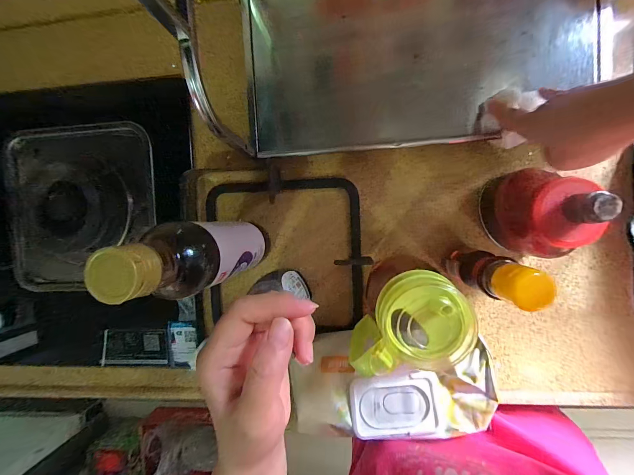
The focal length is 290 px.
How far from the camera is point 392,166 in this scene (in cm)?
38.2

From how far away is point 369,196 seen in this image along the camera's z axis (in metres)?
0.384

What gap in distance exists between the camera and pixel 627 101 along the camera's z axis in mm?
188

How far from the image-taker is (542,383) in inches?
14.77

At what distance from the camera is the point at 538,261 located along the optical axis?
36.6 centimetres

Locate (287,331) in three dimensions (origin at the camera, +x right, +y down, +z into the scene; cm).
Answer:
(-1.6, 5.0, 15.7)

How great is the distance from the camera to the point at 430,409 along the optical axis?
1.063 ft

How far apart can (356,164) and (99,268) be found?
11.99 inches

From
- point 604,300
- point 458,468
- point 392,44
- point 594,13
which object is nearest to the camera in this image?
point 458,468

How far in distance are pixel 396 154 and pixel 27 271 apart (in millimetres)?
560

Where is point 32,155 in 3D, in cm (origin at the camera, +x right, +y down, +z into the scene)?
(-40.5, -11.6, 41.7)

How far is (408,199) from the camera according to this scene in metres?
0.380

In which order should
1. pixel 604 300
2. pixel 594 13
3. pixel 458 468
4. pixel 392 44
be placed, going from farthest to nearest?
1. pixel 392 44
2. pixel 604 300
3. pixel 594 13
4. pixel 458 468

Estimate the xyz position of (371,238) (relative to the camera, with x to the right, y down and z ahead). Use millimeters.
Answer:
(71, 1, 386)

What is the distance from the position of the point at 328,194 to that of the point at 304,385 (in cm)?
23.6

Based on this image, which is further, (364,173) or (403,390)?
(364,173)

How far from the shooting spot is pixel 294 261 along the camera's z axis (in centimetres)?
40.0

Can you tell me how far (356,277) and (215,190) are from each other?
0.747 ft

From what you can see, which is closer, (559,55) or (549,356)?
(559,55)

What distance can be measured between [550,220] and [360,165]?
0.212 meters

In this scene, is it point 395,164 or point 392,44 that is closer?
point 395,164

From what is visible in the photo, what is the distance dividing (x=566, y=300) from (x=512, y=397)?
0.142m

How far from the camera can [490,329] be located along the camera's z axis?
0.376 metres
